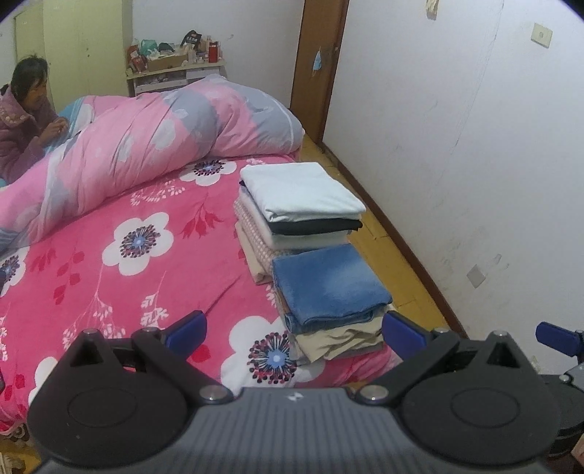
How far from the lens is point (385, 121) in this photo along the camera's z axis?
1426mm

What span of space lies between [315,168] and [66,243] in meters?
0.875

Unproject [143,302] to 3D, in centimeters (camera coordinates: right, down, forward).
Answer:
(-39.3, 12.8, 61.9)

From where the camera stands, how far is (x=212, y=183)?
960mm

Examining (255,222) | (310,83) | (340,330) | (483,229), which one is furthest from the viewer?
(310,83)

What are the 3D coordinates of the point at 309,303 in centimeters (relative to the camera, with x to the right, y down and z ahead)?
(2.6, 10.0, 54.2)

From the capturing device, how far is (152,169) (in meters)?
0.858

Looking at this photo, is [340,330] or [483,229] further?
[483,229]

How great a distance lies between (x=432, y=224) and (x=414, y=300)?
1.343 ft

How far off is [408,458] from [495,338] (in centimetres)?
6.6

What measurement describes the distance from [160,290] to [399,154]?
136.5 cm

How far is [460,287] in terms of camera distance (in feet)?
3.880

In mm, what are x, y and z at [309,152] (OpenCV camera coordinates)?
(109, -816, 2134)

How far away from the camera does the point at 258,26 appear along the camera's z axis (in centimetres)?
182.3

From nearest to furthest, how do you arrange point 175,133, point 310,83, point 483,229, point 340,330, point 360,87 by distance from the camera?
1. point 340,330
2. point 175,133
3. point 483,229
4. point 360,87
5. point 310,83

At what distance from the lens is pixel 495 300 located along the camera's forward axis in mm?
984

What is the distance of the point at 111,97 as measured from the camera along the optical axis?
39.98 inches

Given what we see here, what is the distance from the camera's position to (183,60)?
5.335ft

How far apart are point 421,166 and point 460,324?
2.777 feet

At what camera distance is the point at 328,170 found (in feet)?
6.550

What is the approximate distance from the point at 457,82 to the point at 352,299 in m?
1.101

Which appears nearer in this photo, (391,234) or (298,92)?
(391,234)

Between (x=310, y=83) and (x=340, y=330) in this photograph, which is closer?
(x=340, y=330)
